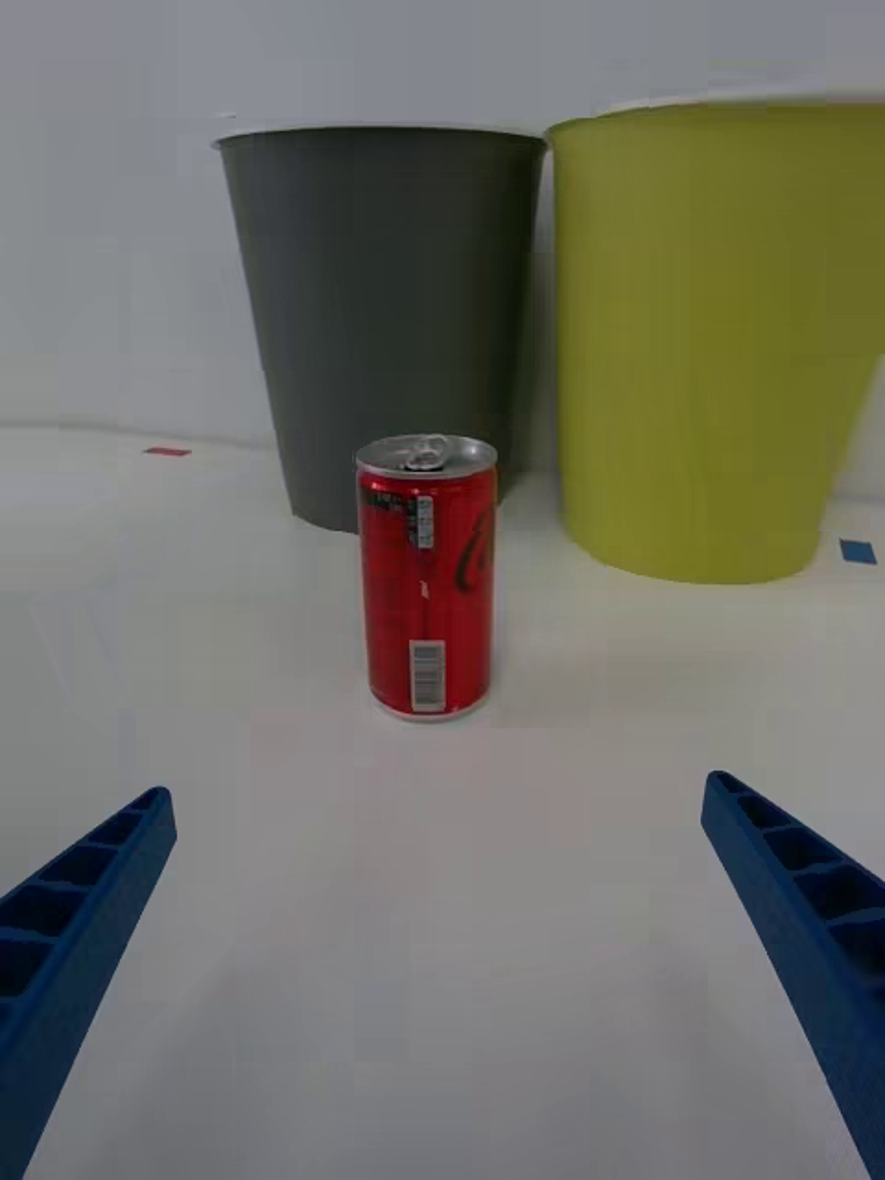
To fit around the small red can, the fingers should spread 5 cm.
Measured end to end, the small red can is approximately 11 cm.
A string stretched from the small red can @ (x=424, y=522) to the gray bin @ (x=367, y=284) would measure 21 cm.
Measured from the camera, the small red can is 25 cm away.
